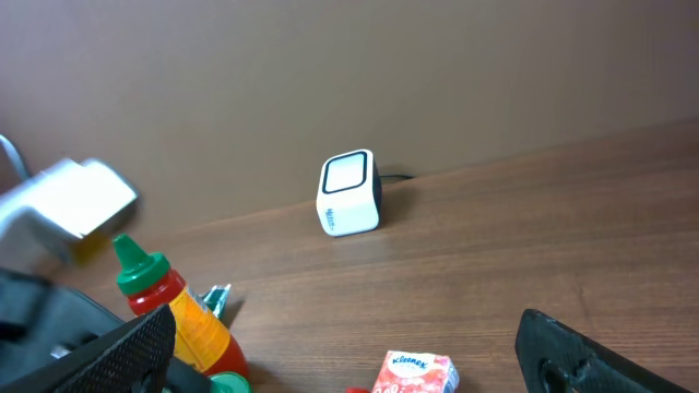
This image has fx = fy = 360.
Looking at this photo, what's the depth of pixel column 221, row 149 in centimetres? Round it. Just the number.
70
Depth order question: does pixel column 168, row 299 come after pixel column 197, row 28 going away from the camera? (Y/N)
N
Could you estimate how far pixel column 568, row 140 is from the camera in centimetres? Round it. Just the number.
55
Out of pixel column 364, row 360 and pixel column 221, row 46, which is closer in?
pixel column 364, row 360
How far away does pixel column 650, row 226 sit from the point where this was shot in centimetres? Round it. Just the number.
35
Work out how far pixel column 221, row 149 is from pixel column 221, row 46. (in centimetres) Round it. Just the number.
19
